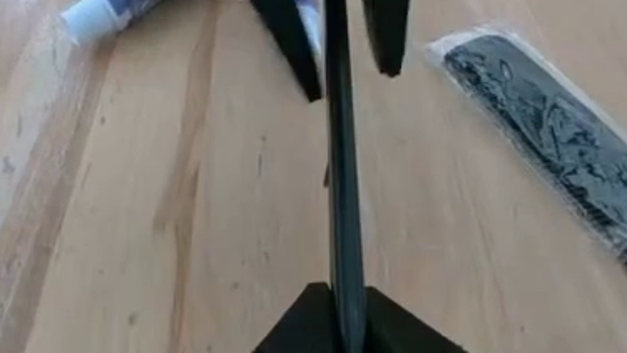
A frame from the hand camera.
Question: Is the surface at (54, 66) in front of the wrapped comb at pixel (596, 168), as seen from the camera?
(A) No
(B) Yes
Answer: A

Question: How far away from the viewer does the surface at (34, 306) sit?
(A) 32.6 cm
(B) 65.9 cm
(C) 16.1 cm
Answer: C

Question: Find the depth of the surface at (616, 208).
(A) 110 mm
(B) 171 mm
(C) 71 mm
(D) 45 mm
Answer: B

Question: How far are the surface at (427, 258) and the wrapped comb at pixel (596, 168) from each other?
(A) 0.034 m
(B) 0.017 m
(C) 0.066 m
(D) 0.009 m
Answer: C

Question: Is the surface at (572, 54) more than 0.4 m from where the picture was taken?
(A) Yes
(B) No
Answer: B

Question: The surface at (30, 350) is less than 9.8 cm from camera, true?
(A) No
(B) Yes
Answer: A

